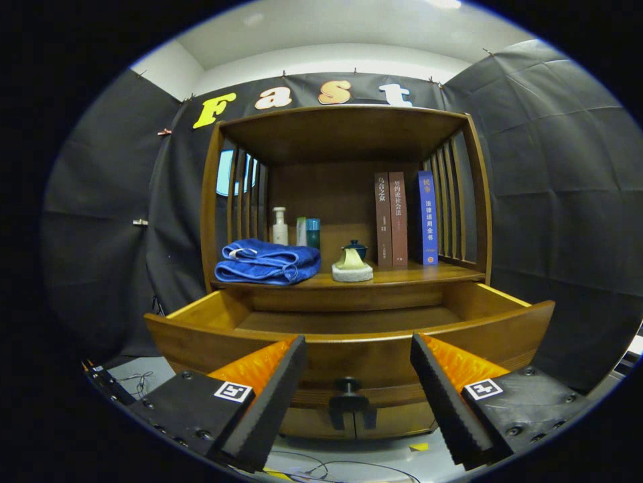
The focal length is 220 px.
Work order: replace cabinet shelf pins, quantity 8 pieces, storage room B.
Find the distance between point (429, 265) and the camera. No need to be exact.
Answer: 48 centimeters
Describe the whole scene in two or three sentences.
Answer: A wooden cabinet with an open, empty-looking drawer stands in front of black cloth-covered walls. Its shelf holds a folded blue cloth, some bottles, a small pale object and three upright books, and colourful letters hang above it. Two dark gripper jaws with orange parts reach in from the bottom of the view.
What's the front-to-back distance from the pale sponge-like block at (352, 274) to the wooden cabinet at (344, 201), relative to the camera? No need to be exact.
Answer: 32 centimeters
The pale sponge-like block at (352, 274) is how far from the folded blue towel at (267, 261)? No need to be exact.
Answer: 15 centimeters
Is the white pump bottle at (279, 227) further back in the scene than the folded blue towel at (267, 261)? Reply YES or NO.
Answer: YES
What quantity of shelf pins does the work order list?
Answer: 8 pieces
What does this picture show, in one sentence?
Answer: It shows a gripper in front of a wooden cabinet with its drawer pulled open and books, bottles and a blue cloth on the shelf.
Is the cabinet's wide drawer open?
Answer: Yes, the wide drawer is pulled open.
